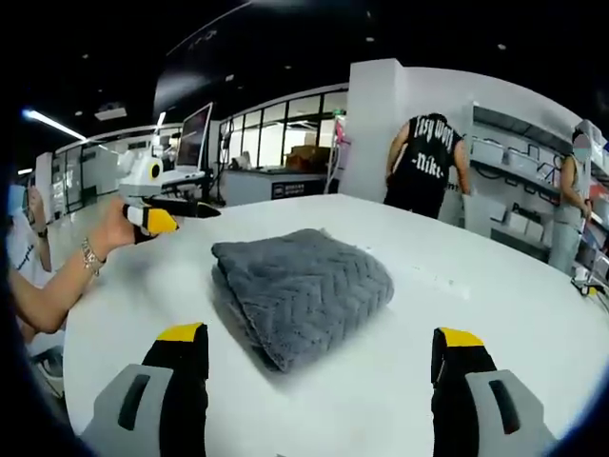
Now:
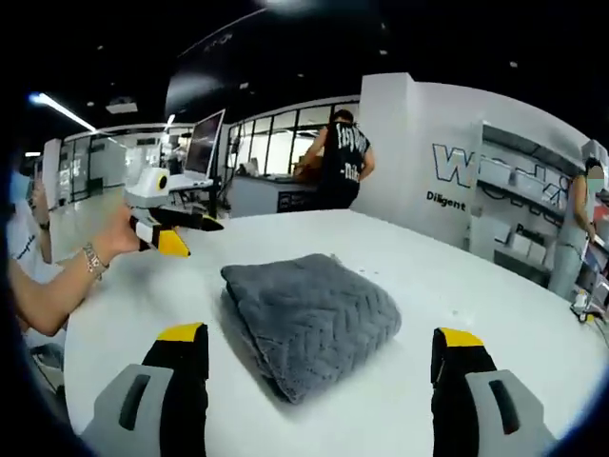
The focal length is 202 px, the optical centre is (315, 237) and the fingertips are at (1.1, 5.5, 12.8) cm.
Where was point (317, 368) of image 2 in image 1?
[305, 332]
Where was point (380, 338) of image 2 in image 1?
[371, 304]
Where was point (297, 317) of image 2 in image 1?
[283, 283]
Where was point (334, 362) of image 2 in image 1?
[323, 325]
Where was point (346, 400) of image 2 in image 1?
[339, 369]
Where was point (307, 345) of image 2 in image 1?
[294, 308]
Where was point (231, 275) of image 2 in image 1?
[221, 250]
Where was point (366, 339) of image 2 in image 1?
[357, 304]
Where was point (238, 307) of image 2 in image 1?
[227, 281]
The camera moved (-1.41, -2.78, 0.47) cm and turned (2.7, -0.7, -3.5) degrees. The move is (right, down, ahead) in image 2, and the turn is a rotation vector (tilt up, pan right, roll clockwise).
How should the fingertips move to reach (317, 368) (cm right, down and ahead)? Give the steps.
In image 1: (305, 332)
Lens distortion: too large to triangulate
Depth ~ 15.2 cm
Right of the camera ~ 0.2 cm
Down from the camera ~ 11.6 cm
Offset = (right, down, depth) - fingertips = (0.2, 11.6, 15.2) - (1.1, 5.5, 12.8) = (-0.9, 6.1, 2.4) cm
Between the fingers? no
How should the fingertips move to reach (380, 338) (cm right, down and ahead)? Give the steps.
In image 1: (371, 304)
Lens distortion: too large to triangulate
Depth ~ 20.3 cm
Right of the camera ~ 7.4 cm
Down from the camera ~ 11.5 cm
Offset = (right, down, depth) - fingertips = (7.4, 11.5, 20.3) - (1.1, 5.5, 12.8) = (6.3, 6.0, 7.5) cm
Between the fingers? no
